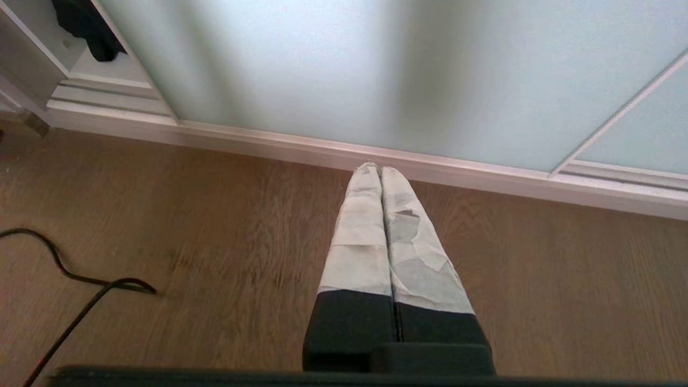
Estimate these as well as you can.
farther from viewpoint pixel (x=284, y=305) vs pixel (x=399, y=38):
pixel (x=284, y=305)
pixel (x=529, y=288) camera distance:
75.8 cm
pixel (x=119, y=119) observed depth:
79.7 cm
